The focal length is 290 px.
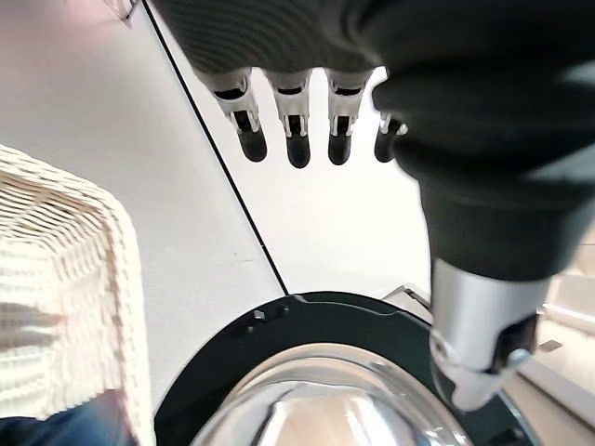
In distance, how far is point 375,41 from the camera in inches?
2.26

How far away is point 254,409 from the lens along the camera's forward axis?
270 mm

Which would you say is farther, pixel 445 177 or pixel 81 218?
pixel 81 218

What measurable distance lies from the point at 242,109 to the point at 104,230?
8.27 inches

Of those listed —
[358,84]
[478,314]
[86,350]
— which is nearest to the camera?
[478,314]

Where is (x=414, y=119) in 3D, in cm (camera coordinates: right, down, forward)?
(2.3, -2.5, 6.2)

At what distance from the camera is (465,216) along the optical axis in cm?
6.4

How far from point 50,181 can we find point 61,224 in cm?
4.5

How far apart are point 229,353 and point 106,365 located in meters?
0.114

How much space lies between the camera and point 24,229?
25.3cm

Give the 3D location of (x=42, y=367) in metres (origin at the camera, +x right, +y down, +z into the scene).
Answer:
(-0.223, 0.109, 0.246)

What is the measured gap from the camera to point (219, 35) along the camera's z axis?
76 millimetres

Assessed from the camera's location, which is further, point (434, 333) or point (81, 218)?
point (81, 218)

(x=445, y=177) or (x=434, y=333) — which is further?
(x=434, y=333)

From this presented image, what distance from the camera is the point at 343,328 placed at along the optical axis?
35.7cm

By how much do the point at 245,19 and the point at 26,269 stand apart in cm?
31.0

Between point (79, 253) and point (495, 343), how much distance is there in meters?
0.327

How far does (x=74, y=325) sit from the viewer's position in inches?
10.26

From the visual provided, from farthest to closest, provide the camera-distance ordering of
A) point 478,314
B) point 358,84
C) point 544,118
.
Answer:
point 358,84
point 478,314
point 544,118

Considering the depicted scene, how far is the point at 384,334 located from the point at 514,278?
0.303 m

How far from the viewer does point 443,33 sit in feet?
0.159

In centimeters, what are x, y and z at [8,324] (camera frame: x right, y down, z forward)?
(-24.6, 7.1, 24.0)

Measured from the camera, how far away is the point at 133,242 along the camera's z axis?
27.9cm
